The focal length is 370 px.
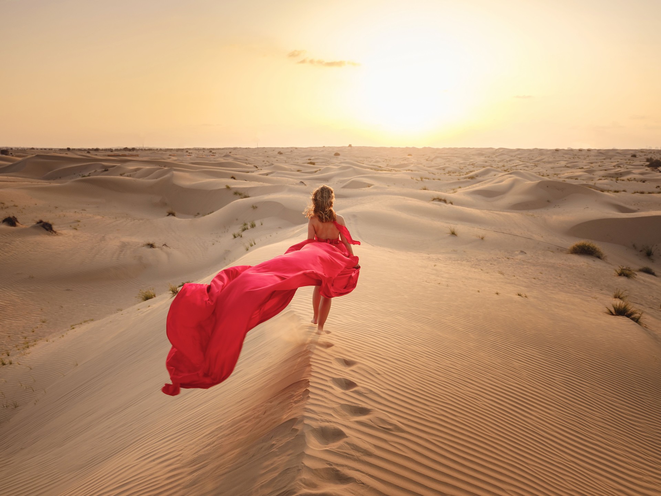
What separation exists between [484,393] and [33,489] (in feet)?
16.8

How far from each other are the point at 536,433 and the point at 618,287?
8015mm

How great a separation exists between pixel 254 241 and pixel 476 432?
487 inches

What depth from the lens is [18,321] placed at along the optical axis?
32.0 ft

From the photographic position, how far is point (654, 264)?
12727 millimetres

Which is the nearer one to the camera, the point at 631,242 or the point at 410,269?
the point at 410,269

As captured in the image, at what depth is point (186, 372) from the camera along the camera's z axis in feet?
9.32

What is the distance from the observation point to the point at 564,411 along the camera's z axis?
4.14 metres

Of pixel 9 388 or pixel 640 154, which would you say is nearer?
pixel 9 388

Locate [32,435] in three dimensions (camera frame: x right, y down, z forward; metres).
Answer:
(-4.52, 2.85, 5.55)

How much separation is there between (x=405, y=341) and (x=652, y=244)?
14478mm

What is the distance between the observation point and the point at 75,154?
42.8m

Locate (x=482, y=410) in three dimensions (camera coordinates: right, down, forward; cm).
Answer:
(155, 166, 374)

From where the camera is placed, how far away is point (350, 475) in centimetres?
237

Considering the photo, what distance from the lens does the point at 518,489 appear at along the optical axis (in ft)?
9.12

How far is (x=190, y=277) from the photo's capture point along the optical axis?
42.2ft

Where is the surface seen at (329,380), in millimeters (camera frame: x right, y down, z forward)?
(-11, 1230, 3398)

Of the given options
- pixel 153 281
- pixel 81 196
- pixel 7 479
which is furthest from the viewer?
pixel 81 196

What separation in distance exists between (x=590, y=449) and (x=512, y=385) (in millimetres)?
928

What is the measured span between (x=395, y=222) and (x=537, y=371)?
10960 mm

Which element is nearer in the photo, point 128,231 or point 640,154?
point 128,231

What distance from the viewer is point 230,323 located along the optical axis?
2.80 m

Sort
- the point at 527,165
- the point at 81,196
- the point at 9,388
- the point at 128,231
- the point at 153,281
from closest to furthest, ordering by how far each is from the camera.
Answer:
the point at 9,388 < the point at 153,281 < the point at 128,231 < the point at 81,196 < the point at 527,165
